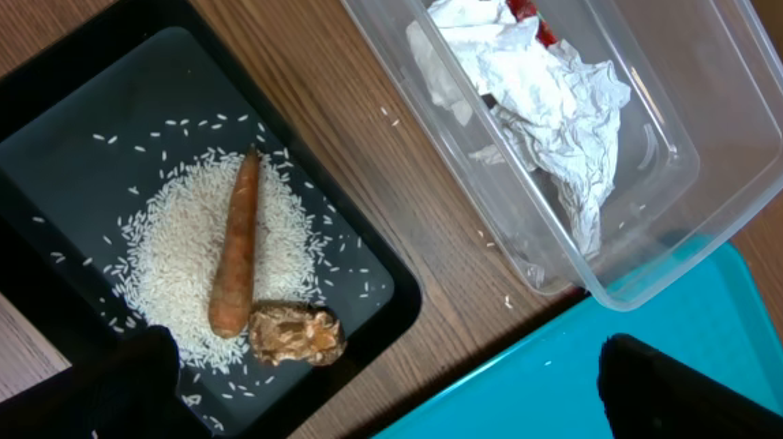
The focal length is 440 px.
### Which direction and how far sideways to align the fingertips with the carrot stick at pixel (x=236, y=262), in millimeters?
98 millimeters to the left

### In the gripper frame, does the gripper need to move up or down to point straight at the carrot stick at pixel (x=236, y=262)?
down

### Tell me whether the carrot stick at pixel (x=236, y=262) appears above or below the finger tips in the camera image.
above

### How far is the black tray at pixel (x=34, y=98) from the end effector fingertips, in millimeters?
298 millimeters

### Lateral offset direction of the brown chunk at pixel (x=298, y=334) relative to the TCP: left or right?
left

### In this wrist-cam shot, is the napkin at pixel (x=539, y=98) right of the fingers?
yes

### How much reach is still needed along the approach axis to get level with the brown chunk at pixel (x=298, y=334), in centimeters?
15.5 centimeters

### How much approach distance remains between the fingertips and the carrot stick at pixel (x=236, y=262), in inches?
6.5 inches

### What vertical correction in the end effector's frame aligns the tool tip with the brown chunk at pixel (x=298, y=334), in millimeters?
143 millimeters down

